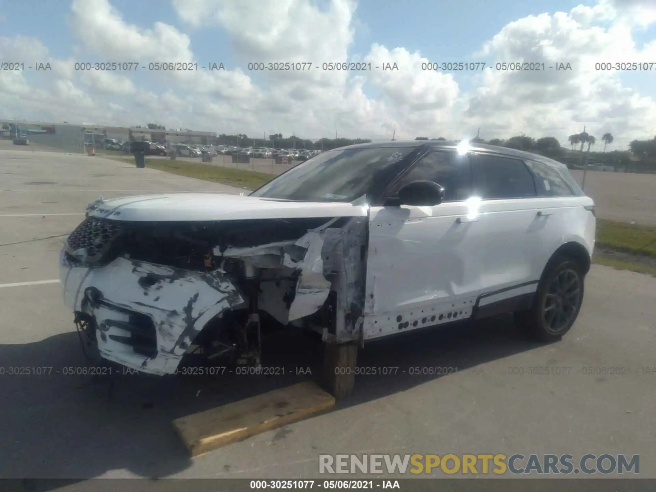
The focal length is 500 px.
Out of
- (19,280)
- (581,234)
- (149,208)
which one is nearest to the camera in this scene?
(149,208)

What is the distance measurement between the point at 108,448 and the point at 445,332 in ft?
11.0

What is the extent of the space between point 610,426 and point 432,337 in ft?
6.02

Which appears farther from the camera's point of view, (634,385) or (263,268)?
(634,385)

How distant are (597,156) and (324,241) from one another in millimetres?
18288

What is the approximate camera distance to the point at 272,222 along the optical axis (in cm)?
314

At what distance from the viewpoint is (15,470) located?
2.74 m

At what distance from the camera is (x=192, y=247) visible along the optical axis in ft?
9.97

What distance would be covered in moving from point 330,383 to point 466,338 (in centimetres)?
196

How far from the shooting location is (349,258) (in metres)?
3.31

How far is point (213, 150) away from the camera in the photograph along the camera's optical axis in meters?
74.0

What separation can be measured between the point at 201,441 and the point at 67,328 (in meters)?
2.52

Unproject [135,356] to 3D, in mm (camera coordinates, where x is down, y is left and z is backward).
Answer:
(641, 1121, -2904)

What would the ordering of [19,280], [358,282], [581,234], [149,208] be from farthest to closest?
[19,280]
[581,234]
[358,282]
[149,208]

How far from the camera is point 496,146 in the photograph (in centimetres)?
473

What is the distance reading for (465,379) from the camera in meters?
4.06

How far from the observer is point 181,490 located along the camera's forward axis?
264cm

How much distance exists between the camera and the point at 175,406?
3.48m

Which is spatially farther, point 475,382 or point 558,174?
point 558,174

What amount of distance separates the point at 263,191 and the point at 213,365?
5.20 ft

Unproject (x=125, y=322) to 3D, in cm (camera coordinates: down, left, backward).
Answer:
(44, 118, -290)

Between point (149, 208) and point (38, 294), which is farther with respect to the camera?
point (38, 294)

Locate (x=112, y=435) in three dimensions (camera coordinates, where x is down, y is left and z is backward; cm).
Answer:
(118, 134, -310)
